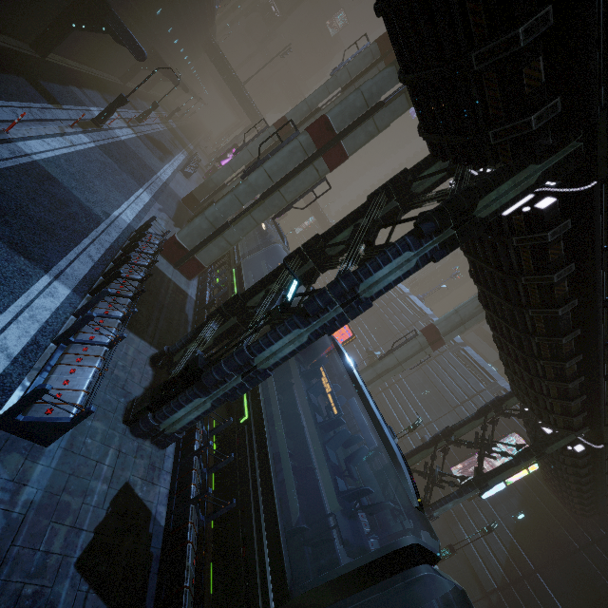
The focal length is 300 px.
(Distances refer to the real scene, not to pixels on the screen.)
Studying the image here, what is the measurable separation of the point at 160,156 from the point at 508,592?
42345 mm

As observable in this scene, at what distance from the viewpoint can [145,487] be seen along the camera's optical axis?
705 cm

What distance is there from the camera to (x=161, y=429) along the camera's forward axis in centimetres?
768

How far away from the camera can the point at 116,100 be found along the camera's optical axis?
17.7m

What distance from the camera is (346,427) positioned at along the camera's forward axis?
23.1 meters

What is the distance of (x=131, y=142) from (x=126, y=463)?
23240 millimetres

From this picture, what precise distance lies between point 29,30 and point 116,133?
18.6 feet

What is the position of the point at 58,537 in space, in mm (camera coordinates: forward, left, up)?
(5180, 4184, -3974)

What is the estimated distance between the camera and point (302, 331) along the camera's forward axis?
7090 mm

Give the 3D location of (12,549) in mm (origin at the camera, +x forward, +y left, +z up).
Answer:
(4633, 4437, -3742)

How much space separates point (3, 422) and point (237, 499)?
540cm

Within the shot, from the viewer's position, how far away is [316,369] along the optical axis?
9750mm

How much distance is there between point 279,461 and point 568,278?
31.0ft

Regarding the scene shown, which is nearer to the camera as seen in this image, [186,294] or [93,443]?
[93,443]

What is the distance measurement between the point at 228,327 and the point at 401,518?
22263 mm

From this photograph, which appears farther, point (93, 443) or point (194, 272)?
point (194, 272)

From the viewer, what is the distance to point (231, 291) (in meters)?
17.2

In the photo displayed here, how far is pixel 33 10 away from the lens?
15.4 m

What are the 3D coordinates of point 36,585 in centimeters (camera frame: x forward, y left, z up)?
(461, 406, -427)

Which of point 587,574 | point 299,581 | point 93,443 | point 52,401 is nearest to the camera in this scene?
point 52,401

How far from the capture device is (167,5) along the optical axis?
26125 millimetres

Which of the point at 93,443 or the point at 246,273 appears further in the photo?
the point at 246,273

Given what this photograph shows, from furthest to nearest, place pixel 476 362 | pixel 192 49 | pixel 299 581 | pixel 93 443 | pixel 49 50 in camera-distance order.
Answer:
1. pixel 192 49
2. pixel 476 362
3. pixel 49 50
4. pixel 299 581
5. pixel 93 443
